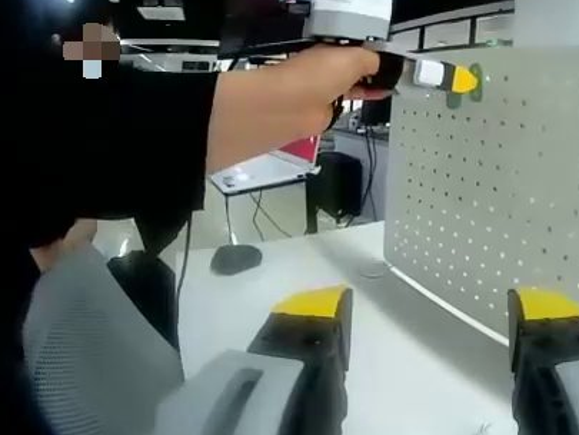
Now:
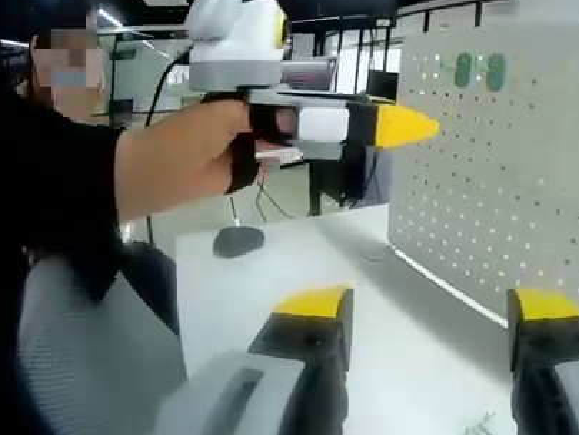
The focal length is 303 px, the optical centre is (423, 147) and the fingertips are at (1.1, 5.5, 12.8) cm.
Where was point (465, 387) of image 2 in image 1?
[460, 400]
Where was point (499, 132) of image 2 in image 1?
[491, 152]
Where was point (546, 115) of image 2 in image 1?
[538, 133]
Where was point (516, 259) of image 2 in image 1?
[509, 275]
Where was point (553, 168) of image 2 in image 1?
[545, 185]
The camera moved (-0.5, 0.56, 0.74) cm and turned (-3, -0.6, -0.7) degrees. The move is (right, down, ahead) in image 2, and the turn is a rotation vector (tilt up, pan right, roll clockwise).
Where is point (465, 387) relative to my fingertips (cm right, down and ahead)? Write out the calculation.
Match in image 1: (460, 400)
Lens distortion: too large to triangulate
Depth by eye ≈ 24.1 cm
Right of the camera ≈ 4.4 cm
Down from the camera ≈ 25.1 cm
Offset = (right, down, depth) - fingertips = (4.4, 25.1, 24.1) - (1.1, 5.5, 12.8) = (3.3, 19.6, 11.3) cm
Between the fingers? no
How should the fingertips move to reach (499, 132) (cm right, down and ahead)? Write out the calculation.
Match in image 1: (491, 152)
Lens distortion: small
Without the rotation = (491, 152) rotated by (3, 0.6, 0.7) degrees = (494, 137)
Shift in x = 494 - 499 = -5 px, too small to triangulate
Depth by eye ≈ 34.2 cm
Right of the camera ≈ 8.8 cm
Down from the camera ≈ -1.7 cm
Offset = (right, down, depth) - fingertips = (8.8, -1.7, 34.2) - (1.1, 5.5, 12.8) = (7.7, -7.2, 21.4) cm
Between the fingers? no
